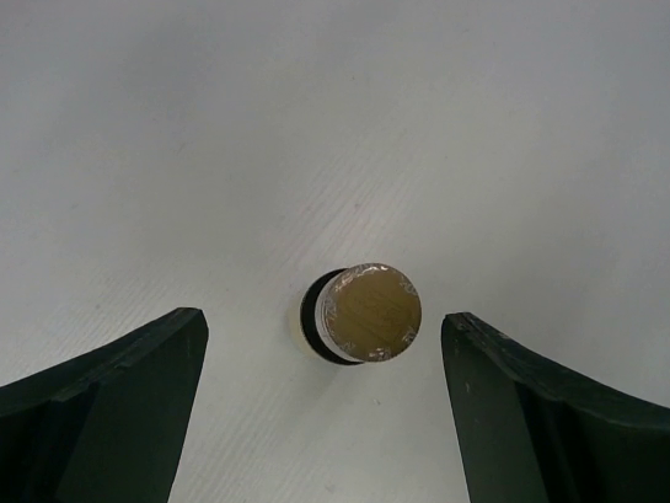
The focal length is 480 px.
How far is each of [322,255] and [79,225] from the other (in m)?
0.138

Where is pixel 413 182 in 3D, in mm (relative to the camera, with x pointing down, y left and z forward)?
(-42, -48, 297)

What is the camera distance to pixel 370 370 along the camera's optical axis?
27.5cm

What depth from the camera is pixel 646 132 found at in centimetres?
32.1

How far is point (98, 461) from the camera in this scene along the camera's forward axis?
0.086 meters

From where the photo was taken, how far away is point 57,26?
0.288m

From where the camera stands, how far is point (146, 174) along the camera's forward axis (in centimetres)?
27.9

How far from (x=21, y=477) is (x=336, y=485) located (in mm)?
226

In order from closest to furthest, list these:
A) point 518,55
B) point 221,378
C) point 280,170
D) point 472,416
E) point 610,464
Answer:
1. point 610,464
2. point 472,416
3. point 221,378
4. point 280,170
5. point 518,55

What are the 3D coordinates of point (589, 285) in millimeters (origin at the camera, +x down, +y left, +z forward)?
(22, -160, 299)

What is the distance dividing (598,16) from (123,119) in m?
0.321

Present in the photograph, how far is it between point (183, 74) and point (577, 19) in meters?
0.265

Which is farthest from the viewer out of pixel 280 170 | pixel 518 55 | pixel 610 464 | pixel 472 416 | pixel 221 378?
pixel 518 55

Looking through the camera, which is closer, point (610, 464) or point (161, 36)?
point (610, 464)

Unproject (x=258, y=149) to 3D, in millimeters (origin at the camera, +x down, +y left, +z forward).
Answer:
(-61, 45, 289)

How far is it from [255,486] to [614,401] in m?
0.228

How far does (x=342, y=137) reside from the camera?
0.297m

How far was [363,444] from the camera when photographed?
268 millimetres

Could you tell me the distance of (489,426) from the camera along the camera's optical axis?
10.2 centimetres

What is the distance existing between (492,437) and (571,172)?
25.8 centimetres

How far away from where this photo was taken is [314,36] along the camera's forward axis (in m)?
0.305

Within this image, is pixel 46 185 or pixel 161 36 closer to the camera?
pixel 46 185
